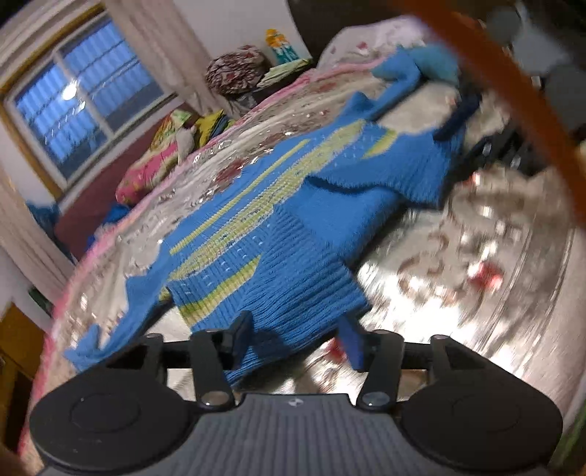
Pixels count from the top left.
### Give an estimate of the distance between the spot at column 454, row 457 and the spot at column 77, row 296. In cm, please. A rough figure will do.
97 cm or so.

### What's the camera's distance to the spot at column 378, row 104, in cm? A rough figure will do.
That's 39 cm.

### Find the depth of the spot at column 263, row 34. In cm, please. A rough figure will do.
That's 161 cm.

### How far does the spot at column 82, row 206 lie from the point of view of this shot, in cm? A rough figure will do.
Maybe 168 cm.

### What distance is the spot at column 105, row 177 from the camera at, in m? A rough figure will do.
I'd say 1.72 m.

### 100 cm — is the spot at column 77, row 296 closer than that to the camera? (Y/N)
Y

